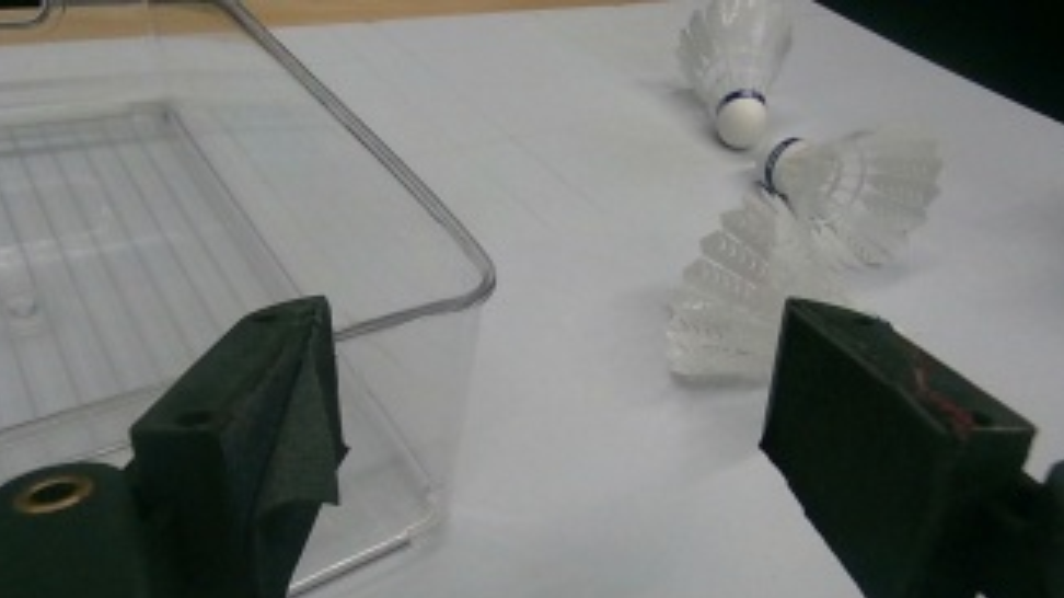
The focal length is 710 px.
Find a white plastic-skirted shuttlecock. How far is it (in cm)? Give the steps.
Location: (756, 267)
Opposite edges: (671, 369), (803, 237)
Apparent size = √((803 − 671)² + (369 − 237)²) = 187 px
Physical size ≈ 6.0 cm
Depth = focal length × physical size / apparent size = 710 × 6.0 / 187 = 22.8 cm
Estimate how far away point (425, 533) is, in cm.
17.9
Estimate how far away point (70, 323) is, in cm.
21.2
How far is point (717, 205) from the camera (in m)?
0.337
